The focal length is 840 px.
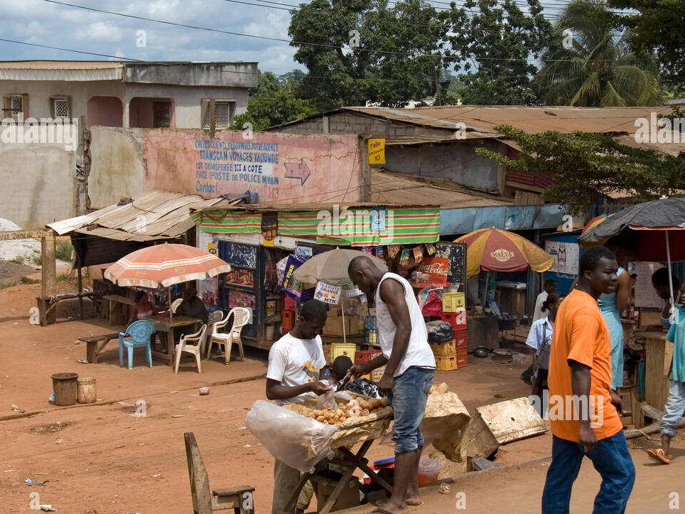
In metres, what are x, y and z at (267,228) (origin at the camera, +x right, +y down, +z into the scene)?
(-1.39, -0.53, 15.65)

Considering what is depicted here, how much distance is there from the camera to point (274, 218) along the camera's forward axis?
51.1 ft

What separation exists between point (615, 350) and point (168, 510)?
452 centimetres

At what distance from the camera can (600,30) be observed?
33071mm

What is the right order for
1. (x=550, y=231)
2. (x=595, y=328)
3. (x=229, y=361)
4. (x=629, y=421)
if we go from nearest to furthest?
(x=595, y=328) → (x=629, y=421) → (x=229, y=361) → (x=550, y=231)

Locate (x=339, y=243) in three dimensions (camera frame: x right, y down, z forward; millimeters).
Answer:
(-53, -229, 14276)

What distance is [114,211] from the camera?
65.5 feet

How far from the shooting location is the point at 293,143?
16.3 metres

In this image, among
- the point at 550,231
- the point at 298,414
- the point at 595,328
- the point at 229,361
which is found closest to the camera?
the point at 595,328

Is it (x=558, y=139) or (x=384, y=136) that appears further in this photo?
(x=384, y=136)

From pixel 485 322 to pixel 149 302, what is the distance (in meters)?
6.81

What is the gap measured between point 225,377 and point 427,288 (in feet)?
12.8

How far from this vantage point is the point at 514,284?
17.7 m

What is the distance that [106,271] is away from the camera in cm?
1530

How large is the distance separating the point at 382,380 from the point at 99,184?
1847cm

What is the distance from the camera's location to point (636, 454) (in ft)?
25.2

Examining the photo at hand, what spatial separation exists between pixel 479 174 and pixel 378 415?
14.0 meters

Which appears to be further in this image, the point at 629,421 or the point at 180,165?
the point at 180,165

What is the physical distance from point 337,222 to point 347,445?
8.57 metres

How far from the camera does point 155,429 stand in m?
11.7

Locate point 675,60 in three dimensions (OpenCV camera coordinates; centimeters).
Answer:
(529, -312, 1328)

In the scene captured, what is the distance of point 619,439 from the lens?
4579 mm
